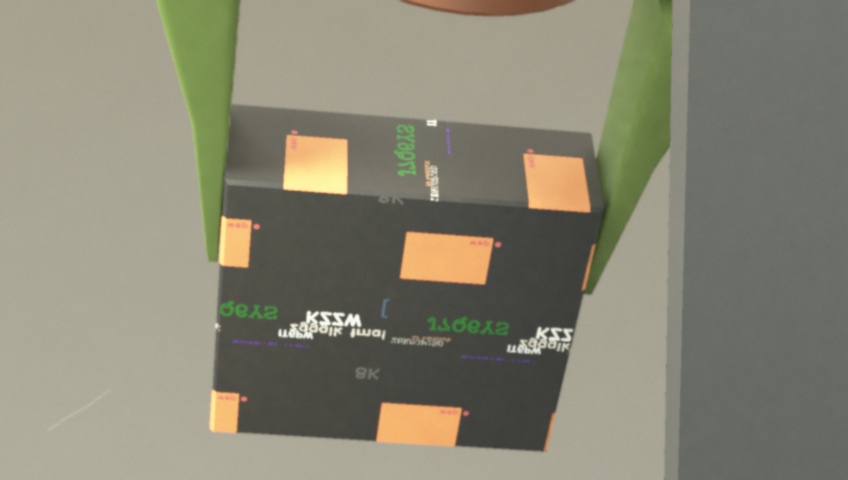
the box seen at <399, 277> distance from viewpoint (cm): 37.5
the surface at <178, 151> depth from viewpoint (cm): 80.4
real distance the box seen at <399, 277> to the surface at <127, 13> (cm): 55.7
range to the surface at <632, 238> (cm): 73.3
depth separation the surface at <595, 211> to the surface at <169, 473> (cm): 28.8
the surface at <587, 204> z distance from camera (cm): 36.5
